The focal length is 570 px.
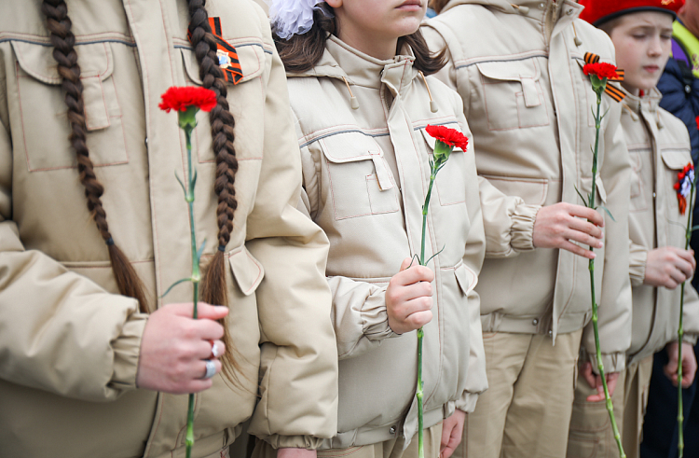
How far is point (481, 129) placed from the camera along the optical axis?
2.29 m

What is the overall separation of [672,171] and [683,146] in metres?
0.19

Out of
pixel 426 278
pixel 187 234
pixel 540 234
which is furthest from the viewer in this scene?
pixel 540 234

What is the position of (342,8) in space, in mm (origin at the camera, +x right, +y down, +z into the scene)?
(-22, -706, 1843)

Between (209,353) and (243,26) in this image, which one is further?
(243,26)

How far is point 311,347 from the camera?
4.58ft

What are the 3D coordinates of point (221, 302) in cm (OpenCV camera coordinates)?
(-28, 16, 126)

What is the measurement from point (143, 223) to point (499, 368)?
1.64m

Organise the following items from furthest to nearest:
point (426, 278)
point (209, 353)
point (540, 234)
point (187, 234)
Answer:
point (540, 234) > point (426, 278) > point (187, 234) > point (209, 353)

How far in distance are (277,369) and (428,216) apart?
2.24 ft

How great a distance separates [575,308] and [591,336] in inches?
10.6

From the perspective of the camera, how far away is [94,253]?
1166 mm

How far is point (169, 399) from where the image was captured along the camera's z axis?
1.23 metres

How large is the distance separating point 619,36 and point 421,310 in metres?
2.06

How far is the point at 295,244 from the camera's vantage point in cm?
148

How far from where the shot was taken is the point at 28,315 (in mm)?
1025

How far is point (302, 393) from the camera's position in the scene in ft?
4.53

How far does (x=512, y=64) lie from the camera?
2.28 m

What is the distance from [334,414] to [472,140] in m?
1.25

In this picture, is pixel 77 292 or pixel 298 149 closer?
pixel 77 292

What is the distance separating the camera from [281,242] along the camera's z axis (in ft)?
4.84

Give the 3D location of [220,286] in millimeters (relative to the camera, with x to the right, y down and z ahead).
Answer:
(-283, 127, 1259)
